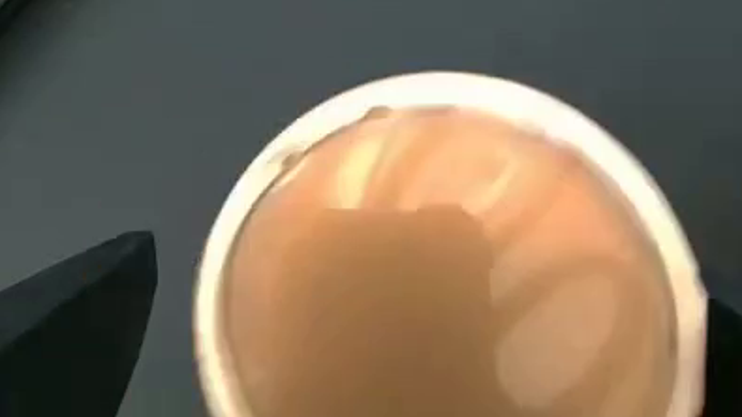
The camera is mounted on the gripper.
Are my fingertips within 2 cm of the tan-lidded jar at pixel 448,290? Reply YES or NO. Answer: NO
